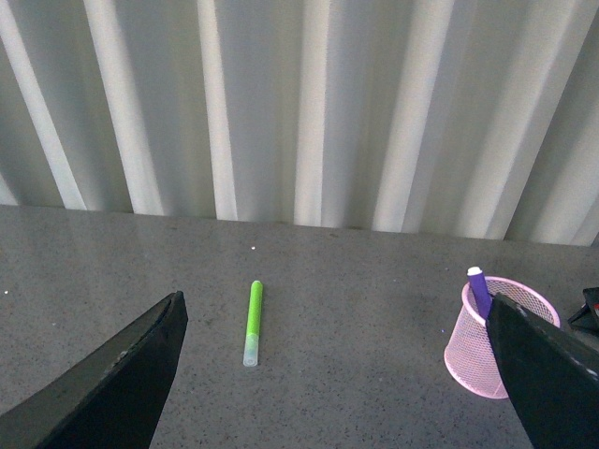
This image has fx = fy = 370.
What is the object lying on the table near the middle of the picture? It is a green marker with a paler end.
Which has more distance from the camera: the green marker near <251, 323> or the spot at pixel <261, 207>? Seen from the camera, of the spot at pixel <261, 207> and the green marker near <251, 323> the further one is the spot at pixel <261, 207>.
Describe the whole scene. A dark grey, speckled tabletop stands in front of a pale, pleated curtain. A green marker lies near the middle, and a pink mesh cup holding a purple marker stands to the right, with a dark object partly in view at the right edge. Two black gripper fingers reach in from the lower corners.
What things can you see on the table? Green marker, pink cup, purple marker, partly seen dark object
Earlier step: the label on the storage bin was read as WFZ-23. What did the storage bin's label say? WFZ-23
